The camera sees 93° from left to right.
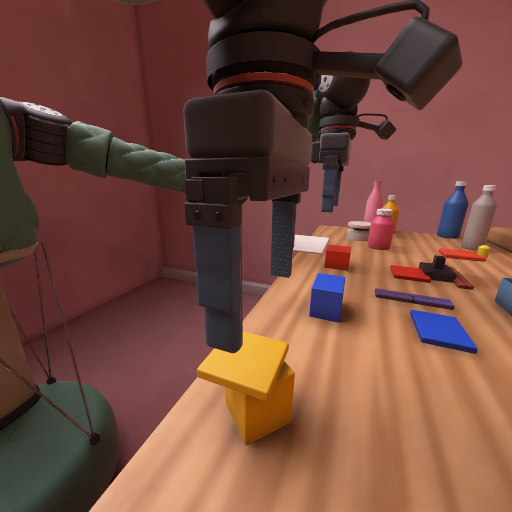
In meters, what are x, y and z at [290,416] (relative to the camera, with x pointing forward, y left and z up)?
(0.231, -0.033, -0.153)

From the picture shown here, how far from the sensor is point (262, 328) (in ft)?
1.247

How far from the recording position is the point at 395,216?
101.2cm

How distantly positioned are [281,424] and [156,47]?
101.87 inches

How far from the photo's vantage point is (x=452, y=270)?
0.571m

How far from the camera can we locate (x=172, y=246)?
2.417m

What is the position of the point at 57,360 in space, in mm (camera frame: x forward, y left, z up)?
(1342, 1101, -580)

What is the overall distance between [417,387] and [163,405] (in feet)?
3.717

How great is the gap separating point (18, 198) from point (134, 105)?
6.111ft

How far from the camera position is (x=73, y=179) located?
1.627 metres

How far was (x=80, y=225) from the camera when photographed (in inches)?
67.16

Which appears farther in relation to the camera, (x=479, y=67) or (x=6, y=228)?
(x=479, y=67)

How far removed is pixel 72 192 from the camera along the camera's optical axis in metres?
1.631

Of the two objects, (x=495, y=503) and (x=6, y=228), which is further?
(x=6, y=228)

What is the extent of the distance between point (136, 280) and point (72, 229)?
0.716m

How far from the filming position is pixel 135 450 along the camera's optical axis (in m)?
0.905

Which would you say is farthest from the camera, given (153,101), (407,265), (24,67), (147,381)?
(153,101)

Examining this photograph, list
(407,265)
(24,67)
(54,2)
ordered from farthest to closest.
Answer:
1. (54,2)
2. (24,67)
3. (407,265)

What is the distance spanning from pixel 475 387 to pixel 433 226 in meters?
1.598

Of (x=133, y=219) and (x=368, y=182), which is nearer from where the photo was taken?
(x=368, y=182)

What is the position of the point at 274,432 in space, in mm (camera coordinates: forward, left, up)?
(225, -17, -164)

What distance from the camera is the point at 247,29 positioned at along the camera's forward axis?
12.2cm

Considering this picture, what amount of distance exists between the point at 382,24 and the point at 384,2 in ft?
0.326
